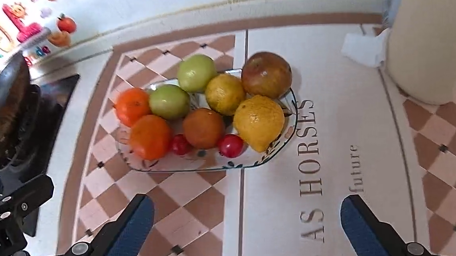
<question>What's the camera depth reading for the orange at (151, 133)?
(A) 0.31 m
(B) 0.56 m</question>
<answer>(A)</answer>
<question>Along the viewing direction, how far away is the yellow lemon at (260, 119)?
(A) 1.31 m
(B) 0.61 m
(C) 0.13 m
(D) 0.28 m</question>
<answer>(D)</answer>
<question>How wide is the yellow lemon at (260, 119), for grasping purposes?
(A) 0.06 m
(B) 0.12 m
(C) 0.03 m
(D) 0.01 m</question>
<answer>(A)</answer>
